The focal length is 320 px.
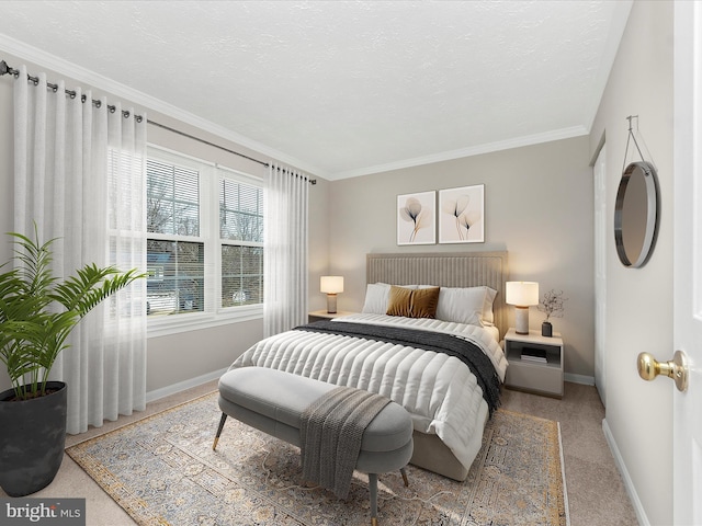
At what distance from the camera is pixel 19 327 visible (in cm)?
172

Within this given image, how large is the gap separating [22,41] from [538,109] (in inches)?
156

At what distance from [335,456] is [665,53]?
2222 mm

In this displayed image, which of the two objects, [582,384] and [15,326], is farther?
[582,384]

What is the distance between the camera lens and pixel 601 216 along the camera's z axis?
9.53ft

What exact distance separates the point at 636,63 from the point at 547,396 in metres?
2.66

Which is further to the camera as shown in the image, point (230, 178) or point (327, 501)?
point (230, 178)

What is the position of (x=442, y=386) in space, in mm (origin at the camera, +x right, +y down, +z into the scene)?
(539, 727, 1902)

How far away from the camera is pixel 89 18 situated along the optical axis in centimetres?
195

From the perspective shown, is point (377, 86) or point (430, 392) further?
point (377, 86)

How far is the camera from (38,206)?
2.19 m

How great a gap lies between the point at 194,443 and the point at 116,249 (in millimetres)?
1616

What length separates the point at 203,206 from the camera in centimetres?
343

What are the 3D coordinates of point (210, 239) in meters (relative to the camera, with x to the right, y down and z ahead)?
(-1.51, -0.25, 3.46)

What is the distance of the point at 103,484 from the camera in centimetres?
181

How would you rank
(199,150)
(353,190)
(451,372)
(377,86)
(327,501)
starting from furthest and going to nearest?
(353,190), (199,150), (377,86), (451,372), (327,501)

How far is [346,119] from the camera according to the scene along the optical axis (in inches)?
126

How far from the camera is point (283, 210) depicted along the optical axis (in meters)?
4.14

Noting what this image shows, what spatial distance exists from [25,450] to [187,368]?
4.85 feet

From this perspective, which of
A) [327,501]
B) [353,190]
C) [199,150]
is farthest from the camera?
[353,190]

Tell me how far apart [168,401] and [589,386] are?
159 inches

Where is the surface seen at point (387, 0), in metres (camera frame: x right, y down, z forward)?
(0.20, -1.45, 1.78)

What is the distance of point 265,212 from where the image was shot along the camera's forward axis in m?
3.95
